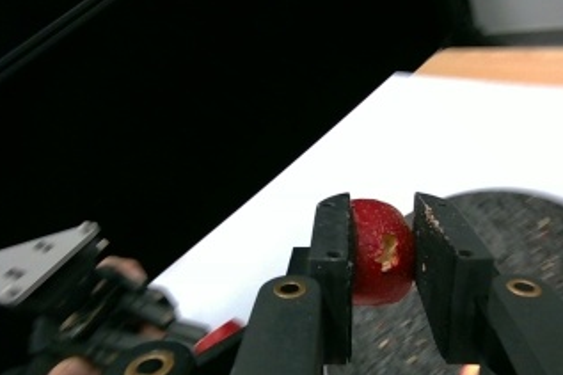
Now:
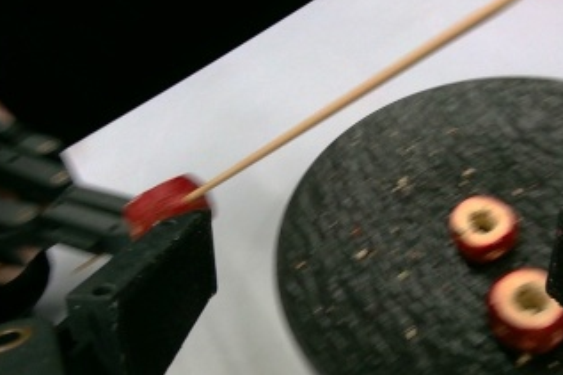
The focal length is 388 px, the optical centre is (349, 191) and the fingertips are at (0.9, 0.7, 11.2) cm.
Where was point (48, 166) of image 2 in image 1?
[160, 309]
